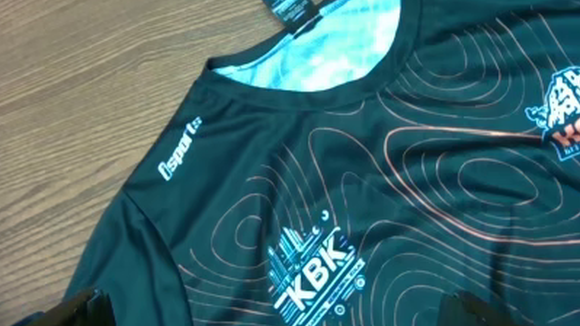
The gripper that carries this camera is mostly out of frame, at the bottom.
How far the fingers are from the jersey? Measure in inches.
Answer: 10.9in
